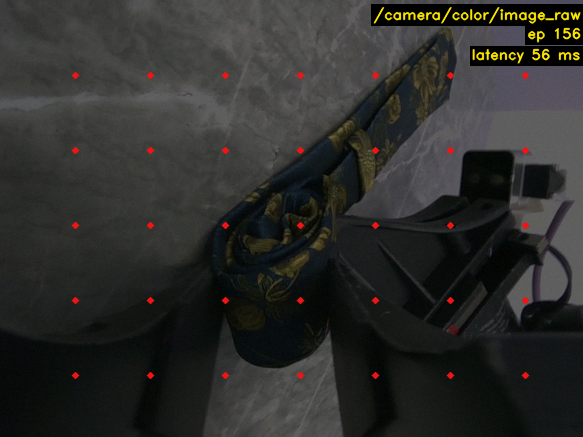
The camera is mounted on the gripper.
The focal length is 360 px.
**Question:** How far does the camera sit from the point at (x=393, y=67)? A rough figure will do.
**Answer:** around 26 cm

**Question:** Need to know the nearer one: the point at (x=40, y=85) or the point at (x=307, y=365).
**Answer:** the point at (x=40, y=85)

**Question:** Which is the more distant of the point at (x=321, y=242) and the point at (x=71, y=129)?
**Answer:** the point at (x=321, y=242)

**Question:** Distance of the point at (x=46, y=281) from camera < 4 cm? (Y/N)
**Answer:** N

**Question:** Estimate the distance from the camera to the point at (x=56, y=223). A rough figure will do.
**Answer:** around 10 cm

